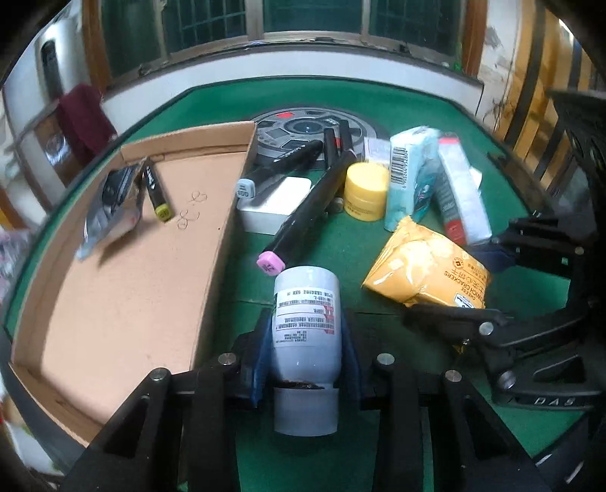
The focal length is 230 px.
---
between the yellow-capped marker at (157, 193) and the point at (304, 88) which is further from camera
I'd go with the point at (304, 88).
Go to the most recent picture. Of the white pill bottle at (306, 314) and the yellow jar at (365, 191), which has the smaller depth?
Going with the white pill bottle.
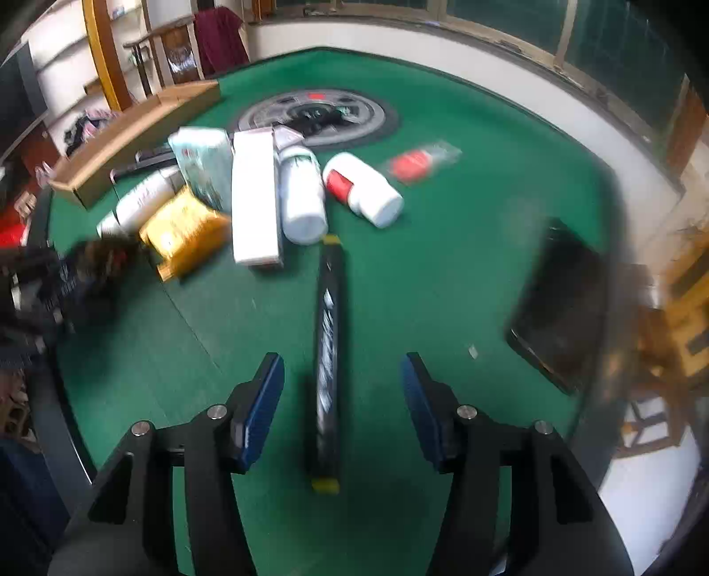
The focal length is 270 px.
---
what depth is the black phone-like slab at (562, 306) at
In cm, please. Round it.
It's about 16 centimetres away.
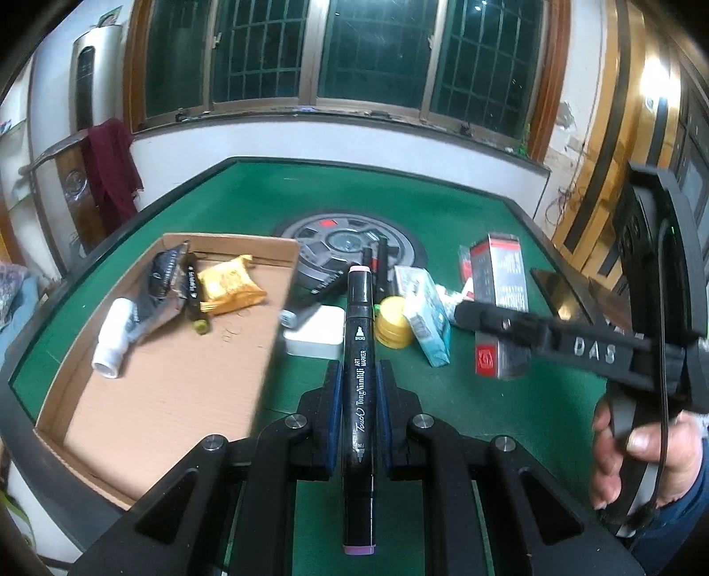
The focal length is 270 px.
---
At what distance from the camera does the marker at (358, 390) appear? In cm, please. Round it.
10 centimetres or so.
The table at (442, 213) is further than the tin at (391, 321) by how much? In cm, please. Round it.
It's 28 centimetres farther away.
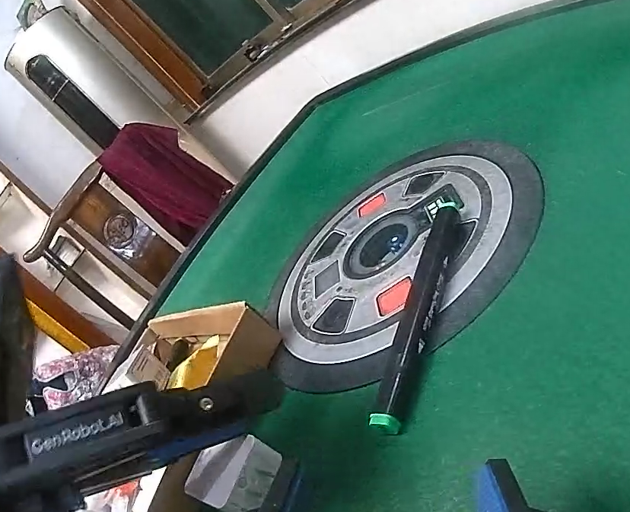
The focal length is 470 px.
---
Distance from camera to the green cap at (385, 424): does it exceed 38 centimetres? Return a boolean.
false
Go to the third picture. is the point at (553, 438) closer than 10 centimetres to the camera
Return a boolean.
false
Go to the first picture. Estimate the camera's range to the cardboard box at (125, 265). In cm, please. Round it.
Estimated at 15 centimetres.
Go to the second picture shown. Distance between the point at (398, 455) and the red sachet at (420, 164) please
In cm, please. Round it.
My estimate is 26 centimetres.
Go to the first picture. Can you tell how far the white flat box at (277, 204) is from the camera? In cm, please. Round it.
About 16 centimetres.
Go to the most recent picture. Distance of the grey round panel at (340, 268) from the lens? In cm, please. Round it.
33 centimetres, roughly.
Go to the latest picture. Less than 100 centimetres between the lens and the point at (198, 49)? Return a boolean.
false
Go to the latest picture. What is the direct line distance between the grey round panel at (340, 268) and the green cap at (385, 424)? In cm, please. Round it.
15 centimetres
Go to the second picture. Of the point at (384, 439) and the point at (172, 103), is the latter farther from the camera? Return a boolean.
true
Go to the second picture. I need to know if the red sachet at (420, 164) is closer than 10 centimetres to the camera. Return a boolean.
false
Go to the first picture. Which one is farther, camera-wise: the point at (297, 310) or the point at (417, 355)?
The point at (417, 355) is further away.
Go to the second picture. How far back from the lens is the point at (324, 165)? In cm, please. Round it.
Close to 25 centimetres.
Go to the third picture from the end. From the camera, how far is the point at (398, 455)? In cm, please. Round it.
Close to 13 centimetres.
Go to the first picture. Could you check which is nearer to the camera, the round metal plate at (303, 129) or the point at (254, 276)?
the point at (254, 276)
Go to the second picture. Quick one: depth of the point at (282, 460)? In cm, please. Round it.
13 centimetres from the camera.
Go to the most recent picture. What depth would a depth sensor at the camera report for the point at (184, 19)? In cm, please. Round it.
I'd estimate 184 centimetres.
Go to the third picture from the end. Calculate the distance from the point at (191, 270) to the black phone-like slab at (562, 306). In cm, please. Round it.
About 28 centimetres apart.
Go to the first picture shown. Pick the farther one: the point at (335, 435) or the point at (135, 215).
The point at (135, 215), I'd say.
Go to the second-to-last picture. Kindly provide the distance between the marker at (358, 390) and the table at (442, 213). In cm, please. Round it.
About 50 centimetres apart.
